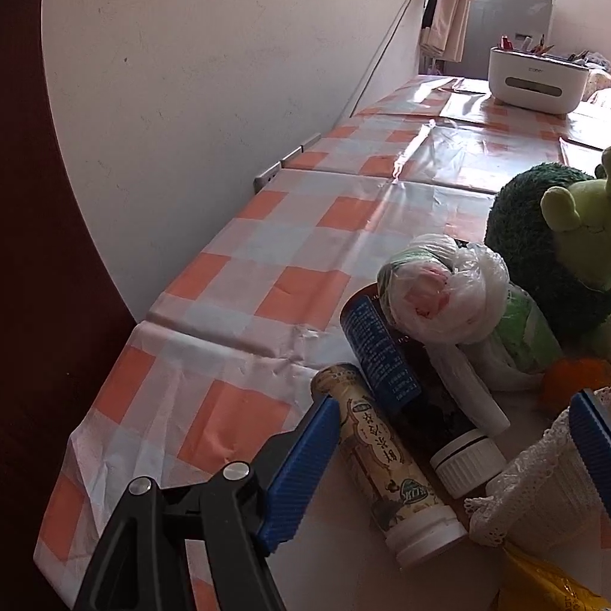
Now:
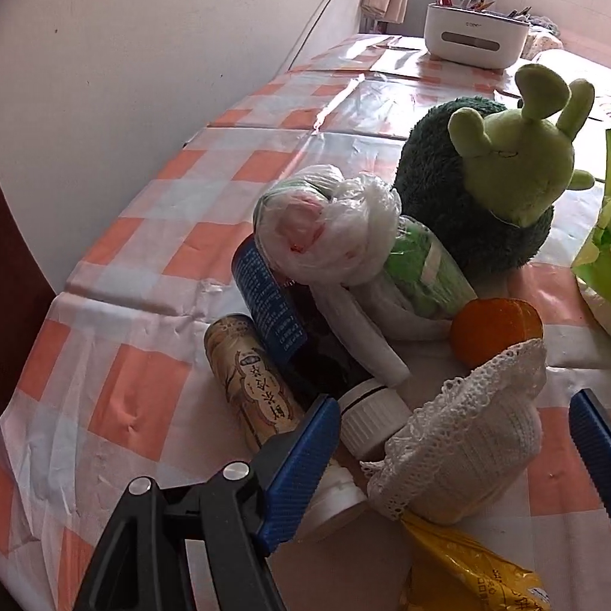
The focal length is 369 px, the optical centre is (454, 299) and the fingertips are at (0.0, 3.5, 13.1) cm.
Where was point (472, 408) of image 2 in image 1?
[564, 447]
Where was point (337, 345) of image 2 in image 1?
[445, 397]
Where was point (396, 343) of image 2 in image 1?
[497, 395]
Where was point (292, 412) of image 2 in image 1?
[404, 456]
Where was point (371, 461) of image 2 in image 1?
[475, 497]
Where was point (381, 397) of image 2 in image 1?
[482, 446]
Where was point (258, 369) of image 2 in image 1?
[370, 416]
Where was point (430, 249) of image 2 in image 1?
[530, 312]
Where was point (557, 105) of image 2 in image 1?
out of view
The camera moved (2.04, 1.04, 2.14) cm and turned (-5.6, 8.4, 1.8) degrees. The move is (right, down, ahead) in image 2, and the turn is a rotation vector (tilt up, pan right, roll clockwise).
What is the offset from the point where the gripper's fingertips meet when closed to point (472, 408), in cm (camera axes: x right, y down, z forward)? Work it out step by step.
Match in image 1: (564, 447)
Lens distortion: too large to triangulate
Estimated depth ≈ 10.9 cm
Right of the camera = (x - centre x) · depth / focal length = (472 - 454) · 10.9 / 369 = 0.5 cm
Down from the camera = (y - centre y) · depth / focal length = (408 - 299) · 10.9 / 369 = 3.2 cm
Offset = (right, down, depth) - fingertips = (0.5, 3.2, 10.9) - (0.0, 3.5, 13.1) = (0.5, -0.3, -2.2) cm
If I closed now, would that point be between the fingertips? yes
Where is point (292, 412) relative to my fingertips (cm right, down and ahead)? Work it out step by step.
Match in image 1: (404, 456)
Lens distortion: too large to triangulate
Estimated depth ≈ 12.7 cm
Right of the camera ≈ -6.2 cm
Down from the camera ≈ 4.3 cm
Offset = (right, down, depth) - fingertips = (-6.2, 4.3, 12.7) - (0.0, 3.5, 13.1) = (-6.2, 0.8, -0.4) cm
If I closed now, would that point be between the fingertips? no
